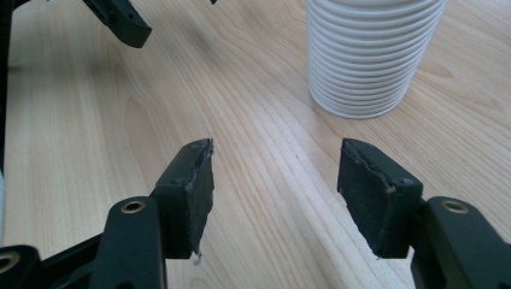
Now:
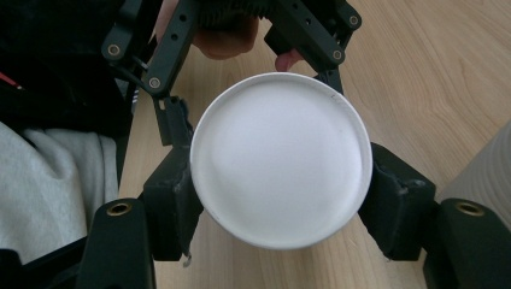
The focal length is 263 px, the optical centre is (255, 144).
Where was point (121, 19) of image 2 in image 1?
moved
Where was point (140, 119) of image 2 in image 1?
[16, 109]
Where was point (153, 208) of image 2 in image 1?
on the gripper
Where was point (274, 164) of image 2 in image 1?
out of view
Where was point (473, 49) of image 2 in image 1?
out of view
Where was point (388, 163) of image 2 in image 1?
on the gripper
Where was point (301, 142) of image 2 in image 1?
out of view
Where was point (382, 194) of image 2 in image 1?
on the gripper
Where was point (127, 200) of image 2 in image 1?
on the gripper
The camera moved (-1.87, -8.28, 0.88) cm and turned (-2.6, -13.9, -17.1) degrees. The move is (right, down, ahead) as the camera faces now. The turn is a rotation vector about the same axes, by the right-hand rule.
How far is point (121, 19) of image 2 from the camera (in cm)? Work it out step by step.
In image 1: it moved, so can't triangulate
Depth by eye ≈ 11.7 cm
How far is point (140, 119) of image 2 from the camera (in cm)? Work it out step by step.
In image 1: (16, 109)
Lens distortion: small
Corrected for the turn = (16, 109) rotated by (2.6, 13.9, 17.1) degrees = (129, 53)
Disparity in y = 53 - 119 = -66 px
Pixels from centre = 53 - 144 = -91 px
Depth = (focal length × move down - pixels from centre × move ahead) / disparity = (263 × (-8.28) - (-91) × 0.88) / (-66) = (-2177.64 - (-80.08)) / (-66) = -2097.56 / (-66) = 31.8 cm
